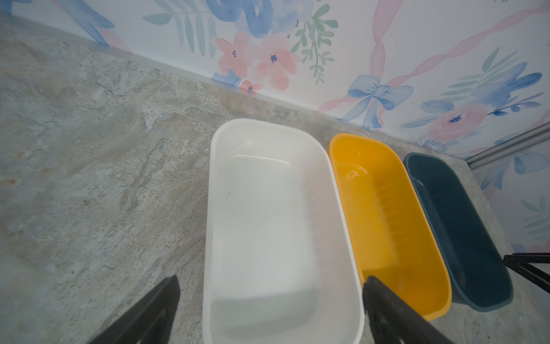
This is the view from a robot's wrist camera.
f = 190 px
Q1. Checking alignment with the white tub at x=212, y=184: does the arm go left or right?
A1. left

Q2. The white tub at x=212, y=184 — how far ahead of the fingertips along the approach axis? (in cm) A rough figure will do. Number only.
A2. 11

